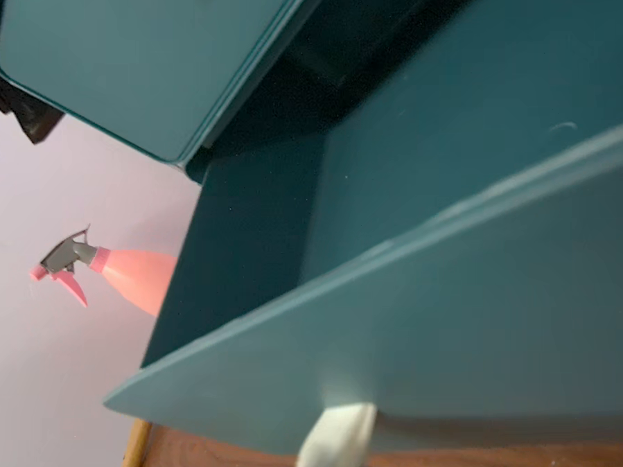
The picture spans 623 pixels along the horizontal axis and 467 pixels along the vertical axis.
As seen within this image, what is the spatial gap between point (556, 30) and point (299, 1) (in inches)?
2.67

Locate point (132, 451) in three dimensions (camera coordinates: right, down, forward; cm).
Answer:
(-22.0, 24.9, 56.4)

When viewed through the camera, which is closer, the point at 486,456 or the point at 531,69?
the point at 531,69

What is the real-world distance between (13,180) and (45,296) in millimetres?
159

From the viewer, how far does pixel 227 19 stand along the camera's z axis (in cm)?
14.0

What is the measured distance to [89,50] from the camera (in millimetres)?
153

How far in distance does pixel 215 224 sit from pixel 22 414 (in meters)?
0.562

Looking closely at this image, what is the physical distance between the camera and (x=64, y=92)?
16.6 centimetres

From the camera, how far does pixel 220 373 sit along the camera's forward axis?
0.099 metres

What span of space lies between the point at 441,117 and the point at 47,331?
626mm

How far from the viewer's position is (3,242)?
0.612 meters

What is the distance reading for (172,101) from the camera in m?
0.165

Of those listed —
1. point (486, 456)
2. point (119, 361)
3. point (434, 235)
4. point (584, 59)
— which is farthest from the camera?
point (119, 361)

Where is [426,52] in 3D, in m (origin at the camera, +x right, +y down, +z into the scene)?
(0.042, -0.061, 0.170)

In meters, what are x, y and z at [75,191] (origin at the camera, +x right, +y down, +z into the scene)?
(-0.346, -0.058, 0.673)

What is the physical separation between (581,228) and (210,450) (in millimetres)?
421

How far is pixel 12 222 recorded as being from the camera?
2.043 feet

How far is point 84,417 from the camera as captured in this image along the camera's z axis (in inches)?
24.05

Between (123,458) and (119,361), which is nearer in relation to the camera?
(123,458)

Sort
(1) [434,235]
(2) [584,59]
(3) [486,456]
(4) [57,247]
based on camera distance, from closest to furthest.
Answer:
(1) [434,235], (2) [584,59], (3) [486,456], (4) [57,247]

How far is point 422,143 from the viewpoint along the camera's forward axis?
0.157 m

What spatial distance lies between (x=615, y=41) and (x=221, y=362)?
10.8 centimetres

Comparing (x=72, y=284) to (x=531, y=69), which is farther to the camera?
(x=72, y=284)
